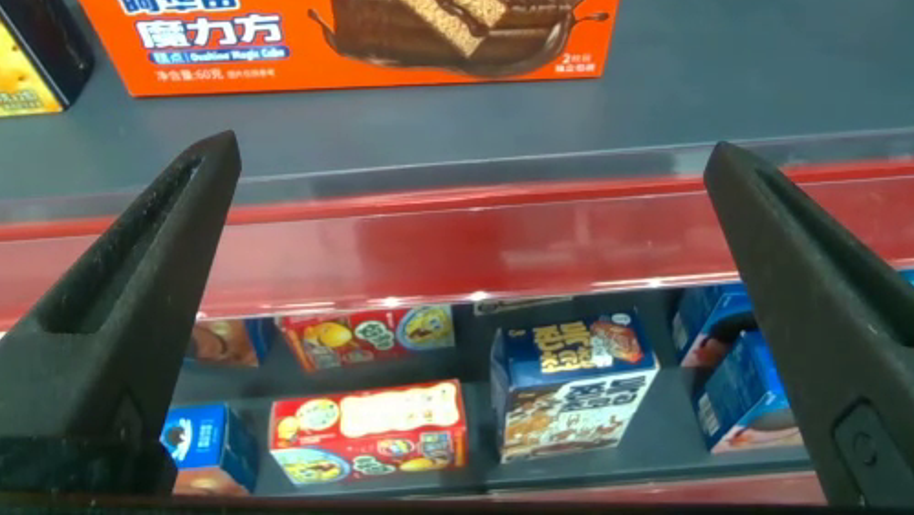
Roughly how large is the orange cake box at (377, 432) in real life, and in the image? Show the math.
True span: about 14.0 cm
Edge pixels: (269, 446), (466, 422)
Apparent span = sqrt((466 - 269)^2 + (446 - 422)^2) = 198 px
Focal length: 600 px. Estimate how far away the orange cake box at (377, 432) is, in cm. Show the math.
Distance from the camera = focal length * true span / apparent span = 600 * 14.0 / 198 = 42.4 cm
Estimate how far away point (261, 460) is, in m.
0.47
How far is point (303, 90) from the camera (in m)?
0.21
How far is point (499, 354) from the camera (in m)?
0.41
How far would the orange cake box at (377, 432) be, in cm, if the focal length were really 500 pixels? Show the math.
Distance from the camera = focal length * true span / apparent span = 500 * 14.0 / 198 = 35.4 cm
